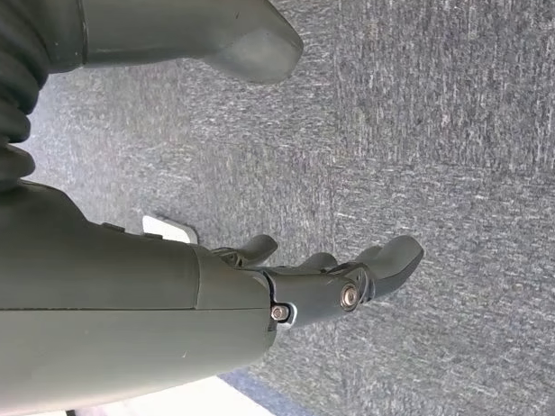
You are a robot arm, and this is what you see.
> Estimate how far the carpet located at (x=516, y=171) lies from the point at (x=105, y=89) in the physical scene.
109.8 cm
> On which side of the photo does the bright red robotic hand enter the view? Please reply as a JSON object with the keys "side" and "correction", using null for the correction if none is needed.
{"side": "left", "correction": "The robotic hand is dark grey, not bright red."}
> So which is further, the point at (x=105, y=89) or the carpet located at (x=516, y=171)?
The point at (x=105, y=89)
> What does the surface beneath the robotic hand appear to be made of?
Woven carpet fibres
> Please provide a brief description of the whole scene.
A dark grey robotic hand with jointed fingers extends from the left over a speckled grey carpet. A small white object with rounded corners is partly hidden behind the hand. A bright white area and a strip of blue are visible along the bottom edge.
